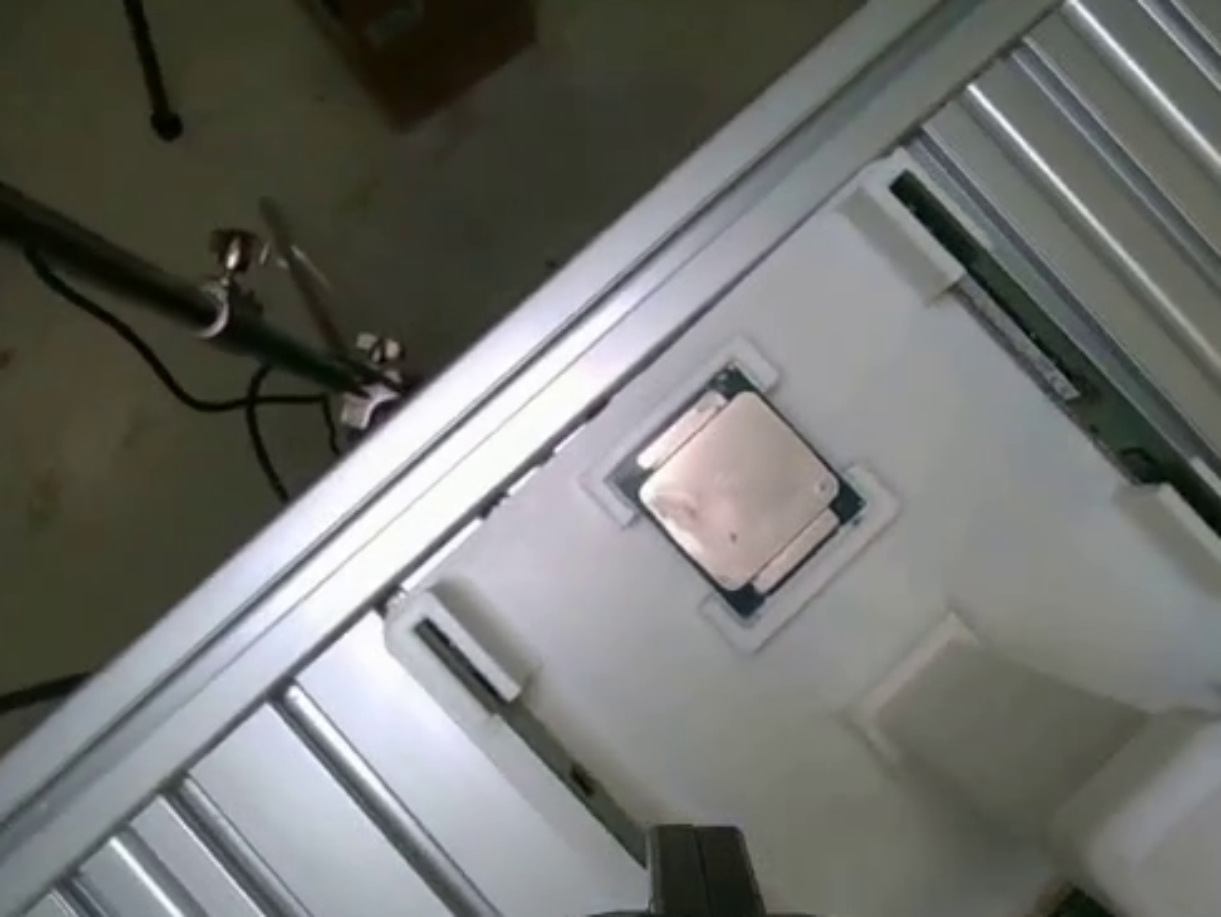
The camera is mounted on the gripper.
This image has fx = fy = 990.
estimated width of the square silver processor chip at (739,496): 5 cm.
